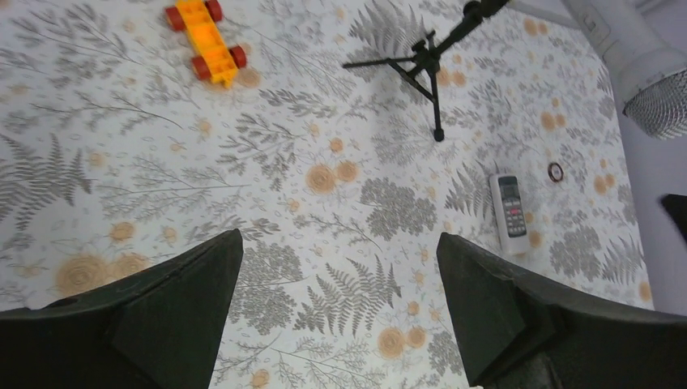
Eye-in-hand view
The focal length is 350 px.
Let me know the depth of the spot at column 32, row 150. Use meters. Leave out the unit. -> 0.343
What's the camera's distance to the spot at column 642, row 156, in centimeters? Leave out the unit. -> 75.8
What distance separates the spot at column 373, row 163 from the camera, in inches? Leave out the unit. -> 19.7
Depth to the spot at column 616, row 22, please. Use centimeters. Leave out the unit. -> 26.1
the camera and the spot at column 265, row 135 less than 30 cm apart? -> No
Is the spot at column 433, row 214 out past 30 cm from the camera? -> Yes
